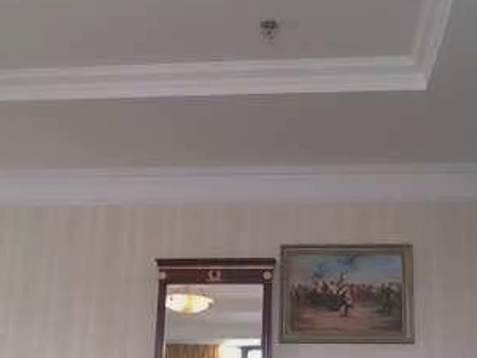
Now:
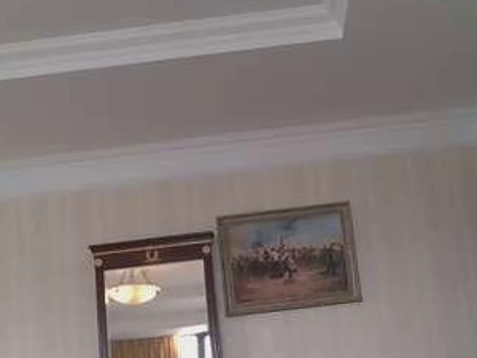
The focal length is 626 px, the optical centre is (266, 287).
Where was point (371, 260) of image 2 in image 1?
[427, 304]
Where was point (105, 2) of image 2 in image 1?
[204, 37]
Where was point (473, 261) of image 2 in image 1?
out of view
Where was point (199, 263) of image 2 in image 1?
[259, 287]
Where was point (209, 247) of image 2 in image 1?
[270, 273]
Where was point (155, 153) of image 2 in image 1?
[228, 176]
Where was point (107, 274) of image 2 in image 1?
[169, 287]
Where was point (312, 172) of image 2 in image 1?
[379, 211]
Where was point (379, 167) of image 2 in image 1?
[445, 214]
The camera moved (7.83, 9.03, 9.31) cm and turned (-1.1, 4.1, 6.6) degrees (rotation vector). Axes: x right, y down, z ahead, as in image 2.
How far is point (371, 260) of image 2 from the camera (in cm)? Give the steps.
Match in image 1: (427, 304)
Lens distortion: small
With the camera's turn undone = (427, 304) rotated by (1.1, -4.1, -6.6) degrees = (380, 276)
Parallax in y = 276 − 260 = 16 px
Pixels from centre = 276 − 287 = -11 px
Depth = (focal length × move down − pixels from centre × move ahead) ÷ parallax = (626 × 9.03 − (-11) × 9.31) ÷ 16 = (5652.78 − (-102.41)) ÷ 16 = 5755.19 ÷ 16 = 359.7 cm
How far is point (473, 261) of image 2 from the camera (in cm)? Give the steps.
Match in image 1: out of view, so can't triangulate
Estimated depth ≈ 360.0 cm
